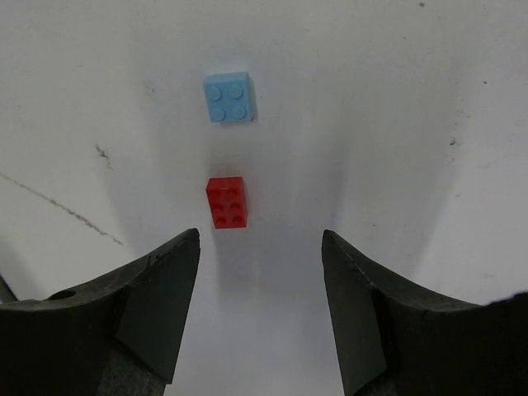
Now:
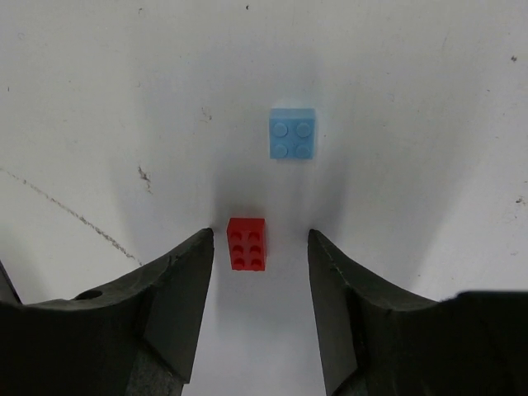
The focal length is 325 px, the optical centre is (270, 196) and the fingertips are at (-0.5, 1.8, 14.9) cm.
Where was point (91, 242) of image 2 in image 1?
[65, 224]
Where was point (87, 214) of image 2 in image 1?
[57, 196]
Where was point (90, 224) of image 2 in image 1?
[60, 206]
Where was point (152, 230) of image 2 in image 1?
[119, 206]
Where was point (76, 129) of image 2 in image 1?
[31, 114]
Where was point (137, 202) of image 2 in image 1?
[101, 180]
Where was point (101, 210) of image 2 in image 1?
[69, 191]
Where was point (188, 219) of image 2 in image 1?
[152, 191]
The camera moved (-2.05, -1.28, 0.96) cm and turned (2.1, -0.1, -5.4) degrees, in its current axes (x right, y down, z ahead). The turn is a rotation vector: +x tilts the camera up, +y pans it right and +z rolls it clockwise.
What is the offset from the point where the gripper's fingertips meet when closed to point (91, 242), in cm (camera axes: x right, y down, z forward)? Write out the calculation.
Same point in image 1: (65, 224)
Lens distortion: small
Without the rotation = (65, 224) rotated by (-2.1, 0.1, 5.4) degrees = (63, 217)
Disparity in x = 63 - 91 = -28 px
Pixels from centre = 63 - 270 = -207 px
Depth = (focal length · move right - pixels from centre · move ahead) / disparity = (325 · (-2.05) - (-207) · 0.96) / (-28) = (-666.25 - (-198.72)) / (-28) = -467.53 / (-28) = 16.7 cm
Right of the camera = (x - centre x) · depth / focal length = (91 - 270) · 16.7 / 325 = -9.2 cm
Down from the camera = (y - centre y) · depth / focal length = (242 - 196) · 16.7 / 325 = 2.4 cm
From the fingertips = (right, down, depth) - fingertips = (-9.2, 2.4, 16.7) - (-0.5, 1.8, 14.9) = (-8.7, 0.6, 1.8) cm
If I closed now, would that point be between the fingertips? no
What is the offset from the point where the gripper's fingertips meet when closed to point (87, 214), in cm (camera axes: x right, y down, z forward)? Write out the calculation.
Same point in image 1: (57, 196)
Lens distortion: small
Without the rotation = (57, 196) rotated by (-2.1, 0.1, 5.4) degrees = (58, 188)
Disparity in x = 58 - 87 = -29 px
Pixels from centre = 58 - 270 = -212 px
Depth = (focal length · move right - pixels from centre · move ahead) / disparity = (325 · (-2.05) - (-212) · 0.96) / (-29) = (-666.25 - (-203.52)) / (-29) = -462.73 / (-29) = 16.0 cm
Right of the camera = (x - centre x) · depth / focal length = (87 - 270) · 16.0 / 325 = -9.0 cm
Down from the camera = (y - centre y) · depth / focal length = (214 - 196) · 16.0 / 325 = 0.9 cm
From the fingertips = (right, down, depth) - fingertips = (-9.0, 0.9, 16.0) - (-0.5, 1.8, 14.9) = (-8.5, -0.9, 1.1) cm
If I closed now, would that point be between the fingertips? no
